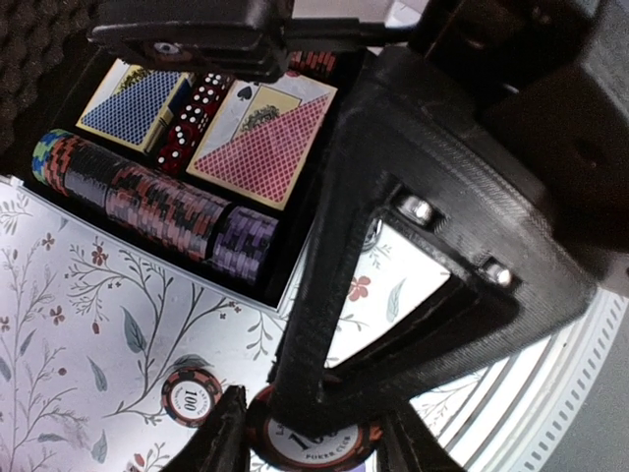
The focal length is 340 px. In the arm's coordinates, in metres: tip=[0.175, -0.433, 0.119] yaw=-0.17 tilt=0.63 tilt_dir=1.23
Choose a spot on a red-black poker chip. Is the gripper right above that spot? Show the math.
Red-black poker chip: at (329, 451)
Where the gripper would land: (312, 401)
Error right in the image ≈ 0.003 m
Error up in the image ≈ -0.012 m
Image right, in the arm's axes = (cos(yaw), sin(yaw)) = (cos(-0.17), sin(-0.17)) = (0.986, -0.169)
Image up, in the arm's axes = (-sin(yaw), cos(yaw)) = (0.169, 0.986)
Move = error right · image right + error up · image up = 0.003 · (0.986, -0.169) + (-0.012) · (0.169, 0.986) = (0.001, -0.012) m
Target = tip + move = (0.175, -0.433) + (0.001, -0.012) = (0.176, -0.445) m
Distance to move = √(0.001² + (-0.012)²) = 0.012 m
Lined up (within 0.02 m)? 0.012 < 0.02, so yes
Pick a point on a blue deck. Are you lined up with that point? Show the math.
Blue deck: at (139, 103)
Where the gripper would land: (312, 401)
Error right in the image ≈ -0.105 m
Error up in the image ≈ 0.153 m
Image right, in the arm's axes = (cos(yaw), sin(yaw)) = (cos(-0.17), sin(-0.17)) = (0.986, -0.169)
Image up, in the arm's axes = (-sin(yaw), cos(yaw)) = (0.169, 0.986)
Move = error right · image right + error up · image up = -0.105 · (0.986, -0.169) + 0.153 · (0.169, 0.986) = (-0.078, 0.169) m
Target = tip + move = (0.175, -0.433) + (-0.078, 0.169) = (0.097, -0.264) m
Distance to move = √((-0.078)² + 0.169²) = 0.186 m
Lined up (within 0.02 m)? 0.186 ≥ 0.02, so no
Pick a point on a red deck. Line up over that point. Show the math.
Red deck: at (266, 138)
Where the gripper would land: (312, 401)
Error right in the image ≈ -0.017 m
Error up in the image ≈ 0.125 m
Image right, in the arm's axes = (cos(yaw), sin(yaw)) = (cos(-0.17), sin(-0.17)) = (0.986, -0.169)
Image up, in the arm's axes = (-sin(yaw), cos(yaw)) = (0.169, 0.986)
Move = error right · image right + error up · image up = -0.017 · (0.986, -0.169) + 0.125 · (0.169, 0.986) = (0.004, 0.126) m
Target = tip + move = (0.175, -0.433) + (0.004, 0.126) = (0.179, -0.307) m
Distance to move = √(0.004² + 0.126²) = 0.126 m
Lined up already (within 0.02 m)? 0.126 ≥ 0.02, so no
